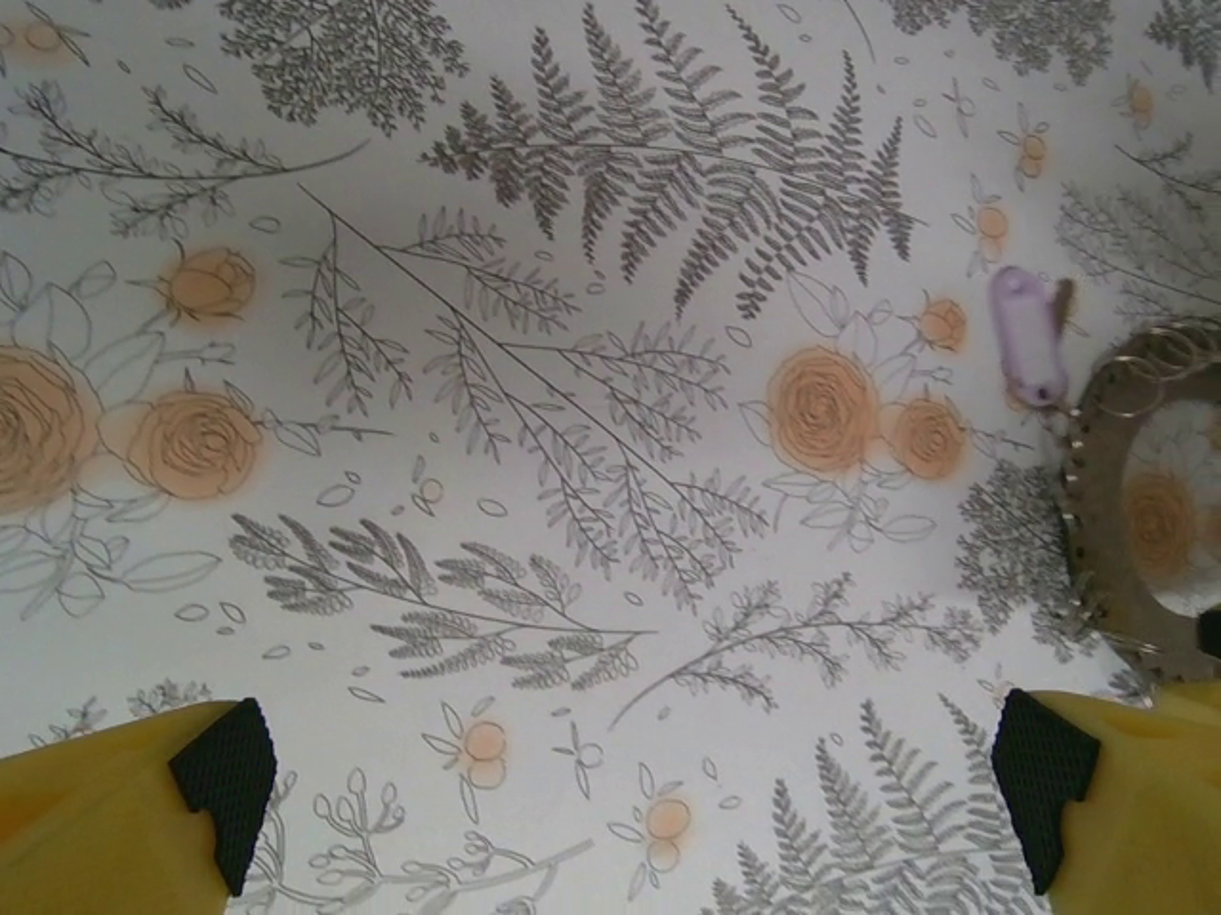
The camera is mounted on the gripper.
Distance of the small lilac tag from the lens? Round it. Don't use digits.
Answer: twenty-six centimetres
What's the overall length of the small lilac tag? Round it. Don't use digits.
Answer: five centimetres
